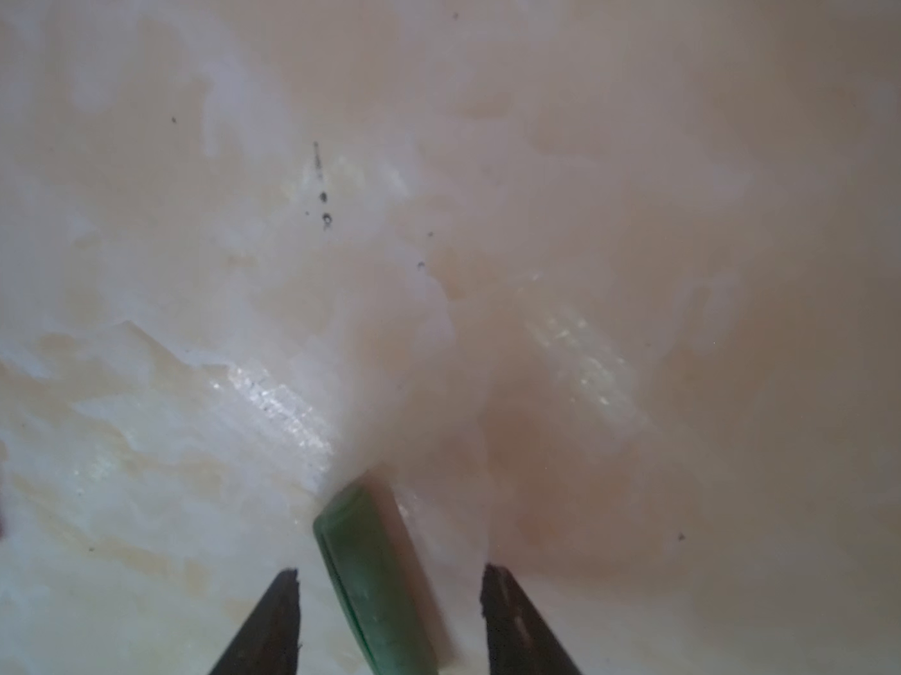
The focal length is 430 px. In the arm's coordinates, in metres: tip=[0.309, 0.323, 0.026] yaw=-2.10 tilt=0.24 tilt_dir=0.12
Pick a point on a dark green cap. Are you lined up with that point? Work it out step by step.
Dark green cap: pixel (372, 600)
Where the gripper would land: (388, 575)
Offset right in the picture ≈ -0.004 m
Offset up in the picture ≈ -0.005 m
Picture right, in the arm's axes = (cos(yaw), sin(yaw)) = (cos(-2.10), sin(-2.10)) = (-0.505, -0.863)
Picture up, in the arm's axes = (-sin(yaw), cos(yaw)) = (0.863, -0.505)
Move = offset right × picture right + offset up × picture up = -0.004 × (-0.505, -0.863) + (-0.005) × (0.863, -0.505) = (-0.002, 0.006) m
Goal = tip + move = (0.309, 0.323) + (-0.002, 0.006) = (0.307, 0.329) m
Length of the move = √((-0.002)² + 0.006²) = 0.006 m
Lined up (within 0.02 m)? 0.006 < 0.02, so yes
